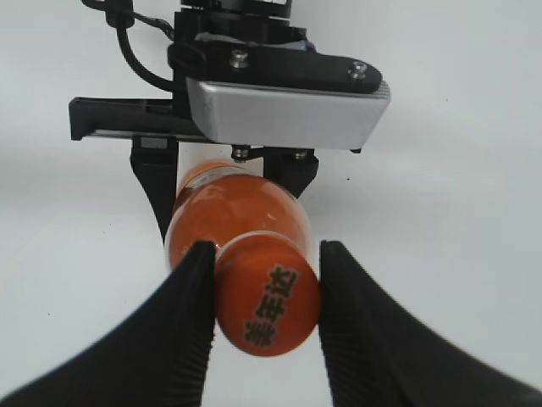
[request] How much deeper does the cap located at (268, 301) sit in the image than the spot at pixel (405, 320)? Answer in a sentence.
[reply] I'd say 3.4 cm.
[request] How much deeper does the spot at pixel (432, 121) sit in the image than the spot at pixel (214, 13)? Answer in a sentence.
[reply] I'd say 17.5 cm.
[request] How much deeper does the spot at pixel (455, 310) sit in the image than the spot at pixel (58, 176)? Answer in a sentence.
[reply] I'd say 9.0 cm.
[request] How far away does the spot at pixel (93, 315) sit from the point where this was shot? Tell me briefly.
[reply] Looks like 33.1 cm.
